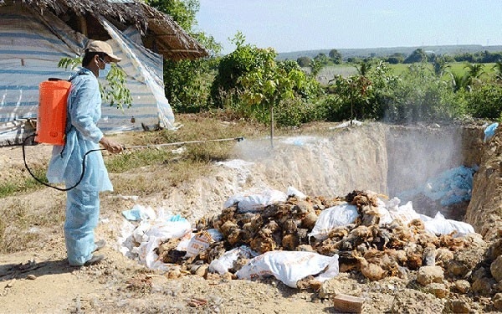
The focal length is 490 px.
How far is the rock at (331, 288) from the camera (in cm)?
388.7
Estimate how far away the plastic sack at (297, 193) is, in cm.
574.6
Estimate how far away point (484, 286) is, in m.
3.783
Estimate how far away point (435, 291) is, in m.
3.732
